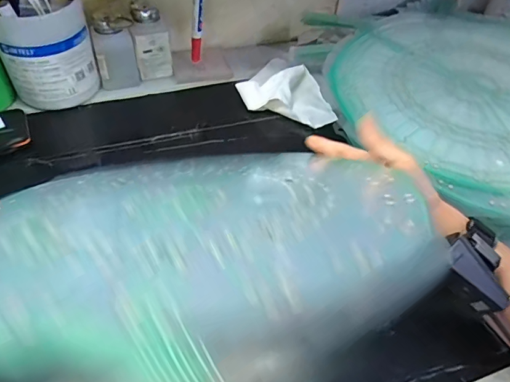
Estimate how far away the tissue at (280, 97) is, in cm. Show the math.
Edge pixels: (274, 58), (314, 128)
Actual size ≈ 11.8 cm
Size in pixels = √((314 - 274)² + (128 - 58)²) = 81 px
Focal length ≈ 410 px
Distance from the camera = focal length × actual size / size in pixels = 410 × 11.8 / 81 = 59.7 cm
